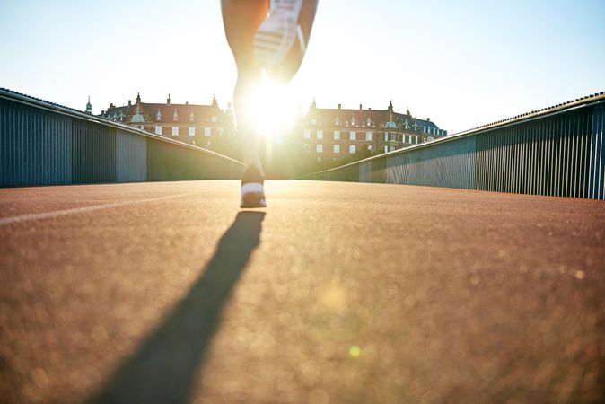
The actual distance between the spot at column 251, row 106 and the running shoe at column 252, row 188 is close to 0.29 m.
The actual distance between the spot at column 252, row 98 and the spot at column 244, row 122 is close to 0.09 m.
The estimated depth of the running shoe at column 252, row 188 from the camera is 2.29 m.
The depth at the spot at column 298, row 2 is 2.19 m.
